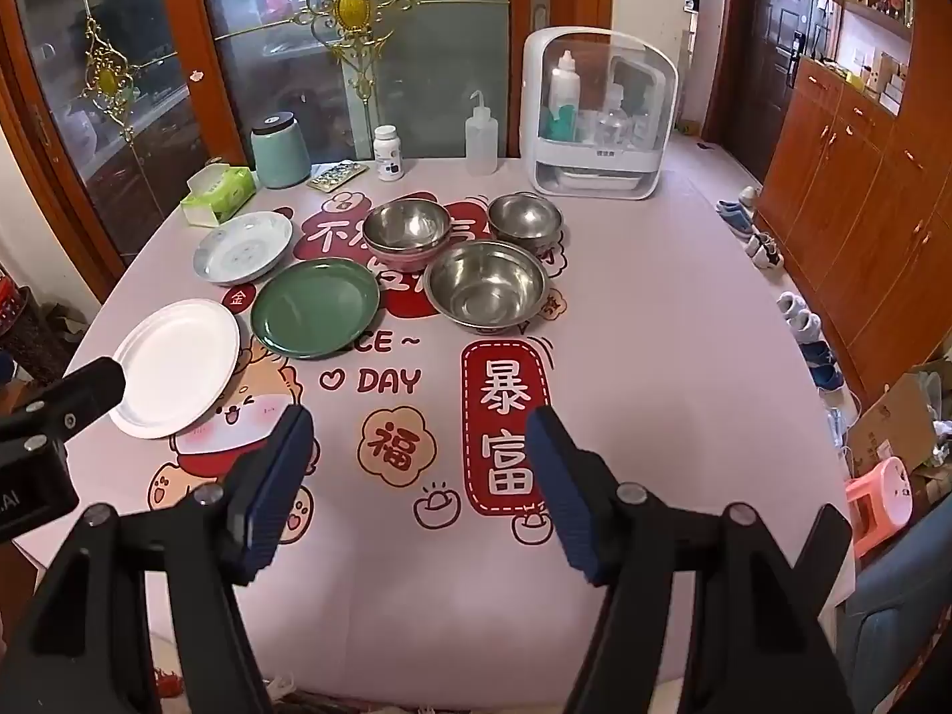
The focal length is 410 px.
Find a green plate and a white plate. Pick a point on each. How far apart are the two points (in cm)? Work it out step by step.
Green plate: at (318, 304), depth ≈ 53.8 cm
White plate: at (181, 358), depth ≈ 49.3 cm
Difference across the image ≈ 20.7 cm
Depth difference = 53.8 - 49.3 = 4.5 cm
Distance = sqrt(difference across the image^2 + depth difference^2) = sqrt(20.7^2 + 4.5^2) = 21.2 cm
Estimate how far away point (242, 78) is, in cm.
72.2
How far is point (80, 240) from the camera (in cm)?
103.5
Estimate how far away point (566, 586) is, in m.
0.285
